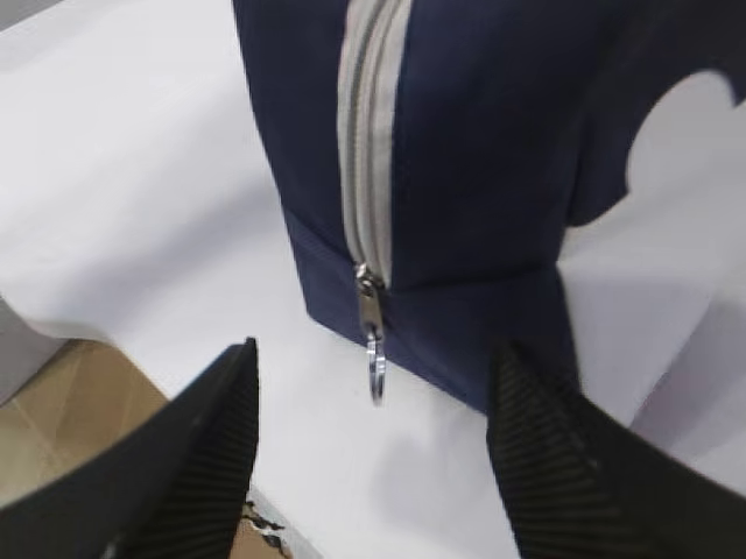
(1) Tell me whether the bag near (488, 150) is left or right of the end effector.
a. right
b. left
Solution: a
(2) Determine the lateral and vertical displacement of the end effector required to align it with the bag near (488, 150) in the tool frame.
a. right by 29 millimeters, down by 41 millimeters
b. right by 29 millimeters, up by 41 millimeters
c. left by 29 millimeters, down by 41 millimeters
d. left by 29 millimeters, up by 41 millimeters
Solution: b
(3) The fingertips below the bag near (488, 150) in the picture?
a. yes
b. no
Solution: a
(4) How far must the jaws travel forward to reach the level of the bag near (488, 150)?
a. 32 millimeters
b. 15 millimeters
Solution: a
